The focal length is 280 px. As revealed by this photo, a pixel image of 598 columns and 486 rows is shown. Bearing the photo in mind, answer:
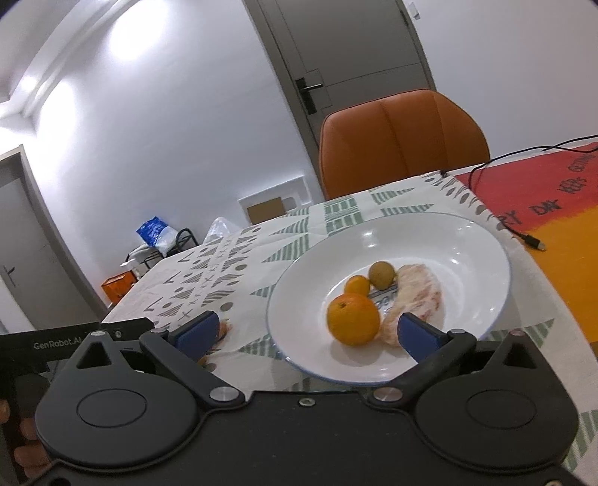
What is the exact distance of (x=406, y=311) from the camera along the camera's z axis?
193 millimetres

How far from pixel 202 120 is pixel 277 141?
521 millimetres

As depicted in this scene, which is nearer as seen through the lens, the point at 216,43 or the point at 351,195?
the point at 351,195

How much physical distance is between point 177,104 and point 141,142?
0.404 metres

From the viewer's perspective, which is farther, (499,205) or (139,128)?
(139,128)

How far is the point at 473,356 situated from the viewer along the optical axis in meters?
0.073

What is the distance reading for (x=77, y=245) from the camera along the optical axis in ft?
6.722

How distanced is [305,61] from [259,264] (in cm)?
144.9

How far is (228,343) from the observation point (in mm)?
265

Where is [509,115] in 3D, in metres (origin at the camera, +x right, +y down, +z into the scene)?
(0.774, -0.501, 0.768)

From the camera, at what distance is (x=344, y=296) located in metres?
0.206

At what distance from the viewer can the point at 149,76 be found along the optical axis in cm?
140.1

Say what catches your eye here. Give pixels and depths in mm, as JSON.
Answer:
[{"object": "white plate", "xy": [486, 269], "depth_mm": 185}, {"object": "green fruit", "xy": [382, 275], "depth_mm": 239}]

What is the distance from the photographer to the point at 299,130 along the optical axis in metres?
1.550

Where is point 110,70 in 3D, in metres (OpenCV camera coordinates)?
(-1.443, -1.296, 1.352)

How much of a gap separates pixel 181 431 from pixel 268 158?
5.648 ft

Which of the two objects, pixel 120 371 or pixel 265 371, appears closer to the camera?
pixel 120 371

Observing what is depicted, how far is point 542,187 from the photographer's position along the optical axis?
0.960 ft
